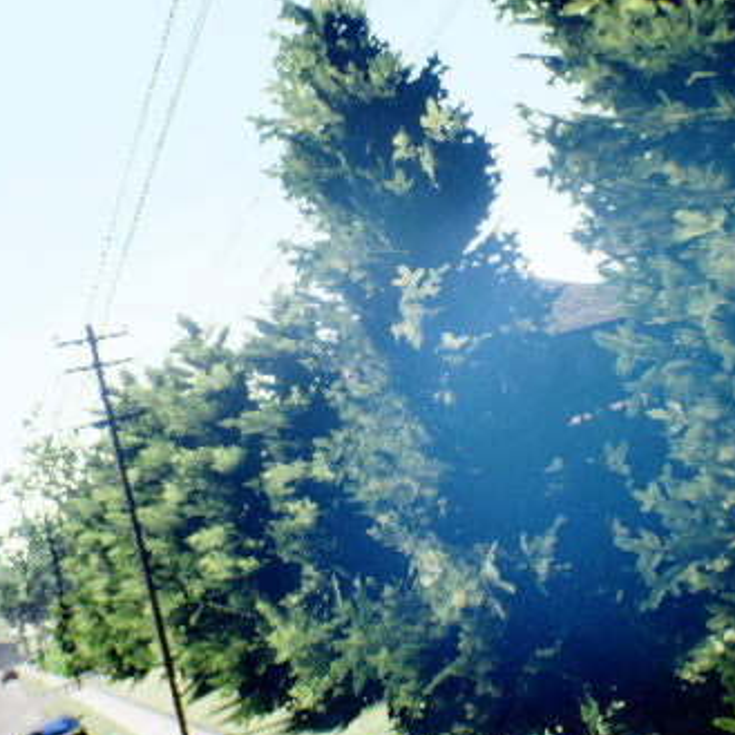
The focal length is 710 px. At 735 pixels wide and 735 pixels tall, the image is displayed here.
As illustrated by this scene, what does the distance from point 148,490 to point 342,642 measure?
16411 mm

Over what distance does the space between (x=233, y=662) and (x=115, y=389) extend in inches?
629

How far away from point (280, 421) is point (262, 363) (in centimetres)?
126

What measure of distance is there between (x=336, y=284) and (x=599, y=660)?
5.87m

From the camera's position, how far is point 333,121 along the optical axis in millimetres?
10323

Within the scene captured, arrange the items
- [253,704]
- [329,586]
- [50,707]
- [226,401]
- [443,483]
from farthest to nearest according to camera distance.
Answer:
[50,707] > [226,401] > [253,704] > [329,586] > [443,483]

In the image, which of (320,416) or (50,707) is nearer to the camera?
(320,416)

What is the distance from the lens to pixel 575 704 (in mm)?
8432

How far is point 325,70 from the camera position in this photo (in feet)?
33.0

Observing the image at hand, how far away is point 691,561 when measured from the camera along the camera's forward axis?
611 cm

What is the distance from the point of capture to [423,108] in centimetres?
1040

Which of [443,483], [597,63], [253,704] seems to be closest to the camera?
[597,63]

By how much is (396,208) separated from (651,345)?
503 cm

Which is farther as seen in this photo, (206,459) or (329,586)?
(206,459)

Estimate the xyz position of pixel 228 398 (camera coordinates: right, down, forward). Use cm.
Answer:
(-383, 76, 2038)

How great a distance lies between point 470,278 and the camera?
10020mm

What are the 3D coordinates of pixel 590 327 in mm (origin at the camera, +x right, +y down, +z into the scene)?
(10206, -1944, 32091)

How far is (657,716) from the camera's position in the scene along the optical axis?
858 cm

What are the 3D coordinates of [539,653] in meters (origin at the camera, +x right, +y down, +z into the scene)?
(2.22, 3.58, 9.51)

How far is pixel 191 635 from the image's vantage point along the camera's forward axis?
75.3ft

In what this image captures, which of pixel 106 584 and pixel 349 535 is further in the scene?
pixel 106 584

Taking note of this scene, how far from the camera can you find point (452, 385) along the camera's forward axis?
9.40 m

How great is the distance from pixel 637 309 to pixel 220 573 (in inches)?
629
